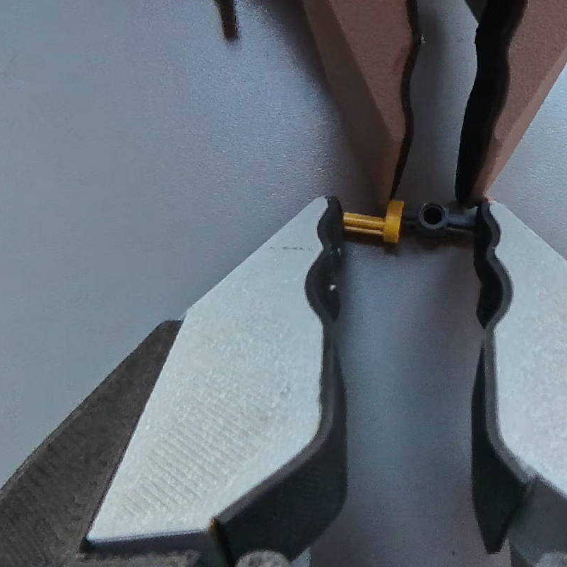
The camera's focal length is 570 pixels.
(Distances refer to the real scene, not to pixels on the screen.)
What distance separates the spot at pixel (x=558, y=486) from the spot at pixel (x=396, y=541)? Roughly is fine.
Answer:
It comes to 3 inches.
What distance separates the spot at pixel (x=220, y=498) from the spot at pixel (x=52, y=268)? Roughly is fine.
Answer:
It comes to 4 inches.
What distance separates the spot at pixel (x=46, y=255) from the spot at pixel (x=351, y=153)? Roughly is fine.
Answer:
It comes to 3 inches.
